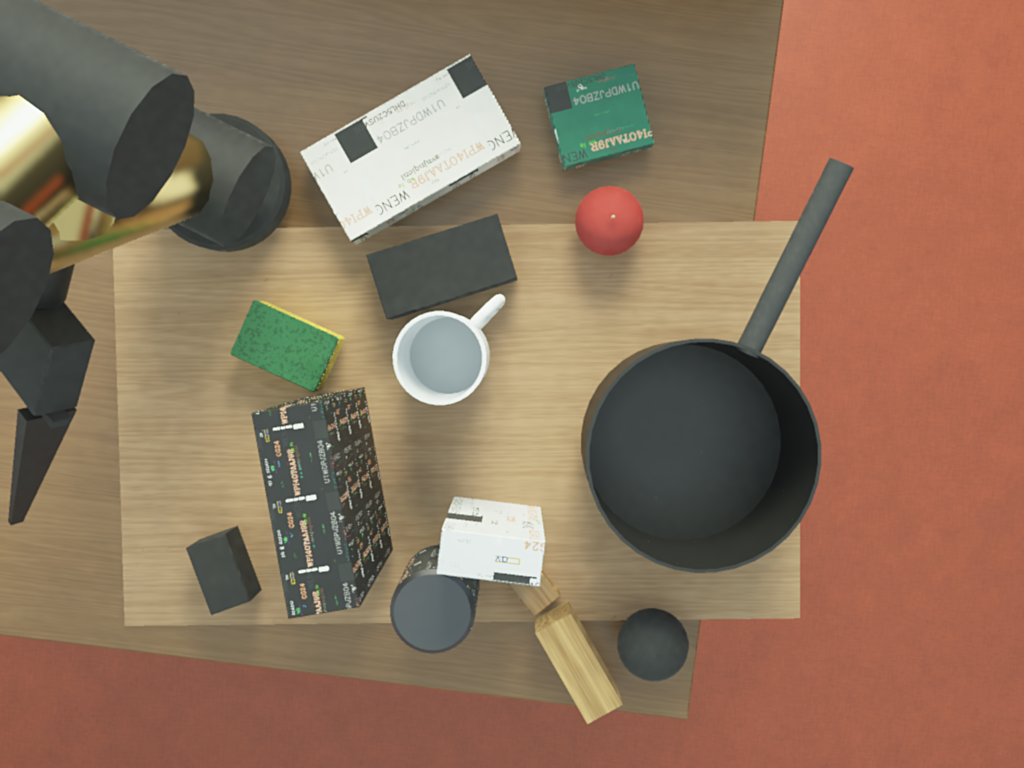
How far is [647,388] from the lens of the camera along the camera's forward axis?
969 mm

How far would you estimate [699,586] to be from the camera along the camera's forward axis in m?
0.982

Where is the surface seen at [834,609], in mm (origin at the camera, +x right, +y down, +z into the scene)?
(507, 355, 1599)

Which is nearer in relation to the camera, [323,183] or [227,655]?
[323,183]

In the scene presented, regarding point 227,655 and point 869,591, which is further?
point 869,591

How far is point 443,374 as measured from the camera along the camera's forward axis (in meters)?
0.969

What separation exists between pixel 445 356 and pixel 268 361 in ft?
0.539

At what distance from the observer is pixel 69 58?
1.850 ft

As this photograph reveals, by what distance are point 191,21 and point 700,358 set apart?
0.578 metres

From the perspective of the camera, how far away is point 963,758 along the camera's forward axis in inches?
63.35

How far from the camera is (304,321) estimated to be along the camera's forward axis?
37.10 inches

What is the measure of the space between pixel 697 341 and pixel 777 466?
190mm

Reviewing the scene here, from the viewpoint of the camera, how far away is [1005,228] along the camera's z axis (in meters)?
1.570

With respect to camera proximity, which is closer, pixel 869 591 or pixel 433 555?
pixel 433 555

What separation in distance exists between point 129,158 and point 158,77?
0.049 metres

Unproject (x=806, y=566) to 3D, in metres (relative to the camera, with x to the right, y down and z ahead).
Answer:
(0.462, 0.287, 1.596)

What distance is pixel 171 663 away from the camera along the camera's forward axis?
5.274ft
